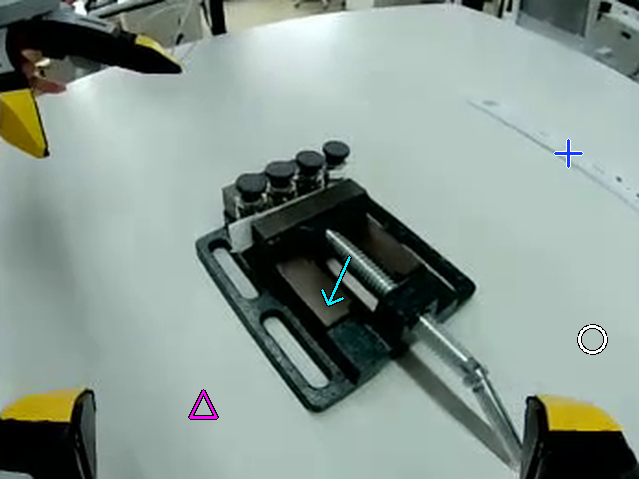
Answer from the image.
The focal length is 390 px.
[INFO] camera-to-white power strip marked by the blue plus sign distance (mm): 384
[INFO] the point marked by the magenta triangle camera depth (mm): 197
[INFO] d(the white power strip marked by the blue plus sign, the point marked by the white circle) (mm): 256
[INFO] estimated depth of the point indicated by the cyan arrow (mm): 216
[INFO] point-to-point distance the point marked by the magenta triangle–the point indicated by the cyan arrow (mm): 91
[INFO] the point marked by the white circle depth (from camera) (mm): 220
